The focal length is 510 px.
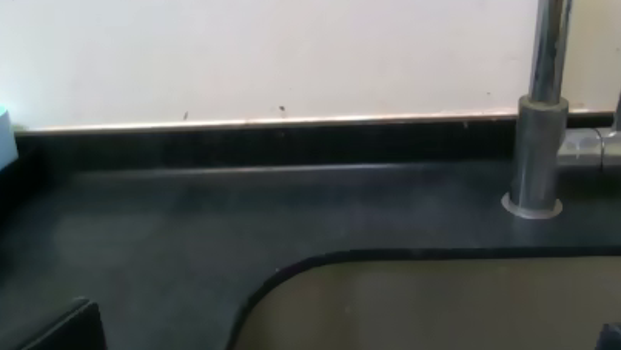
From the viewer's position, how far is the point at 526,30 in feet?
1.447

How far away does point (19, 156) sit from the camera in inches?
20.47

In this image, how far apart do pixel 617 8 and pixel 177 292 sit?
445 millimetres

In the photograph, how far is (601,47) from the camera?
1.475 feet

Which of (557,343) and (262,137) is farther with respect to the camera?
(262,137)

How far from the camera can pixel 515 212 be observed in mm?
408

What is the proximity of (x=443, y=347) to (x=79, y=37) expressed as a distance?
16.87 inches

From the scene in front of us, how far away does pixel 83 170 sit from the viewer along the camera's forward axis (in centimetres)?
54.4

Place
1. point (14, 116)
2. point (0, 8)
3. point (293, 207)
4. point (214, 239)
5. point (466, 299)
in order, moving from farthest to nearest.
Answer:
point (14, 116) > point (0, 8) > point (293, 207) > point (214, 239) > point (466, 299)

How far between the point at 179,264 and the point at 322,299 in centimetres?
11.8

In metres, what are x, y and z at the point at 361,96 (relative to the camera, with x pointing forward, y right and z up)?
(0.484, 0.050, 0.076)

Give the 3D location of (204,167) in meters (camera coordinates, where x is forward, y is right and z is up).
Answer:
(0.525, -0.107, 0.008)

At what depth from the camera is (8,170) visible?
49.5 centimetres

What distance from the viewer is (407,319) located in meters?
0.379

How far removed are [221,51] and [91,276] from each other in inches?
8.90

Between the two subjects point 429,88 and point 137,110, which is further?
point 137,110

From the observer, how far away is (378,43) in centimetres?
46.1

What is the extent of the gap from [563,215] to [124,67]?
42.3 centimetres

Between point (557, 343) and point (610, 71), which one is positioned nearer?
point (557, 343)

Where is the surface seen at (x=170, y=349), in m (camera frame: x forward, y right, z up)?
(0.321, -0.086, -0.107)

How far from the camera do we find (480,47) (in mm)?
452

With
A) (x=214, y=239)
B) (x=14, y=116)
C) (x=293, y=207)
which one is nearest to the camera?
(x=214, y=239)

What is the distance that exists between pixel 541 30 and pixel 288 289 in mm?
262
